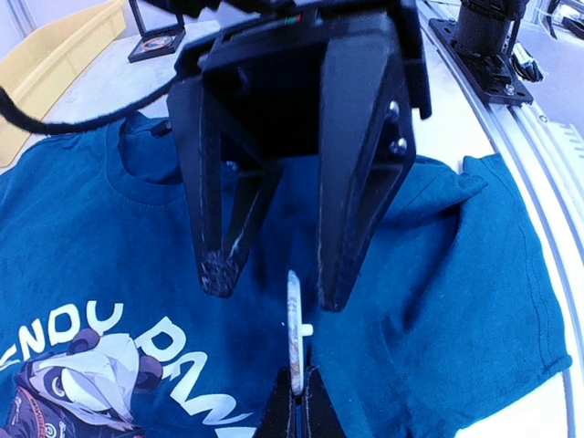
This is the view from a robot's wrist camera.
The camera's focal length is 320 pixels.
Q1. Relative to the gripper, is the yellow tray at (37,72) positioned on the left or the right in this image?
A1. left

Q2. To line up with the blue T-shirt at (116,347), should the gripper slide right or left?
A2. left

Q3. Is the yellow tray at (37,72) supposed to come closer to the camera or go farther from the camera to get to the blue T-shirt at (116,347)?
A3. closer

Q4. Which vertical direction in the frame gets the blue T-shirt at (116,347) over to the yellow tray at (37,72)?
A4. up

